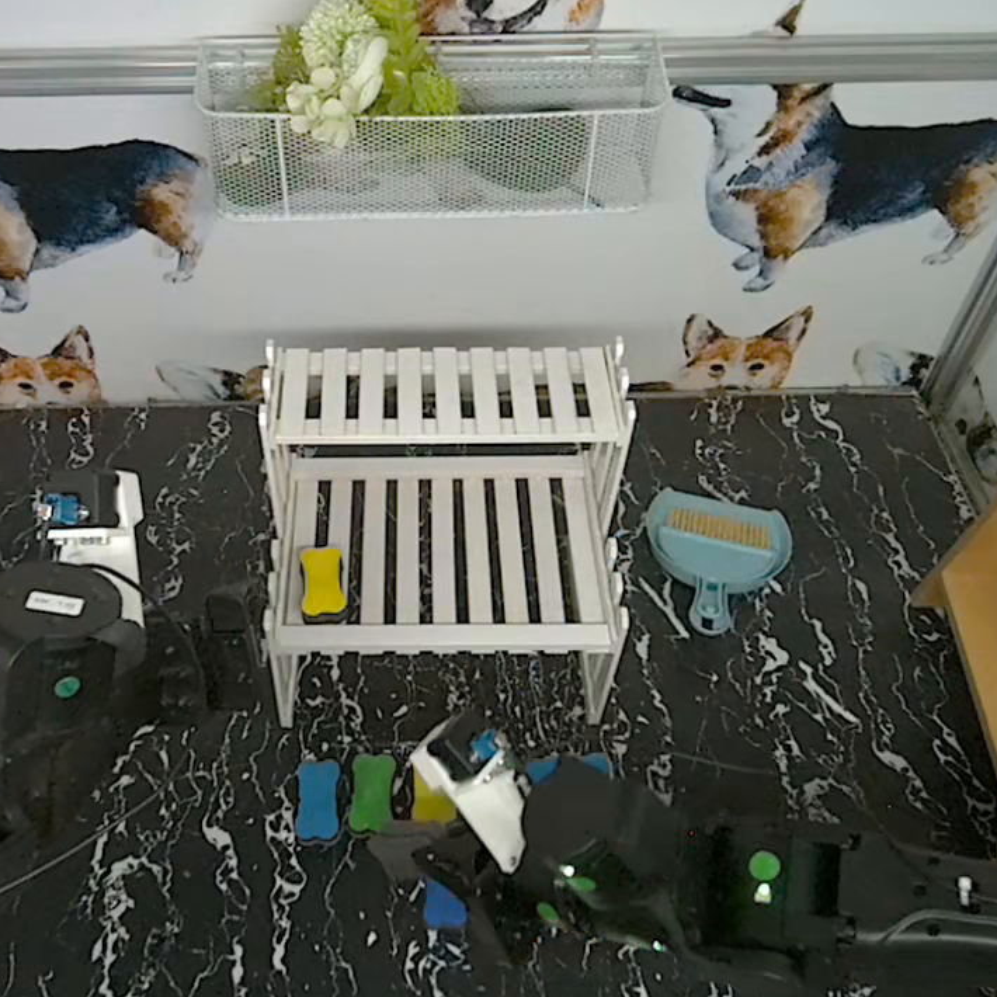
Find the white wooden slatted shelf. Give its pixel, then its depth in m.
(427, 500), 0.982 m
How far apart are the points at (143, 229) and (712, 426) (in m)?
0.68
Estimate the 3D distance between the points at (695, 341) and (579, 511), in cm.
37.1
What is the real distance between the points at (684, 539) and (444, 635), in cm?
35.0
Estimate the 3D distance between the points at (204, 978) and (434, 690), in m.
0.32
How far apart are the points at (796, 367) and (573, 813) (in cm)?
87.0
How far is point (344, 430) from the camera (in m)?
0.83
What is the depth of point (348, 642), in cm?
88.2
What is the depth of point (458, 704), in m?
0.99
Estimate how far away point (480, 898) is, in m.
0.62
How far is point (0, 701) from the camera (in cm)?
42.0
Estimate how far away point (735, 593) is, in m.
1.05
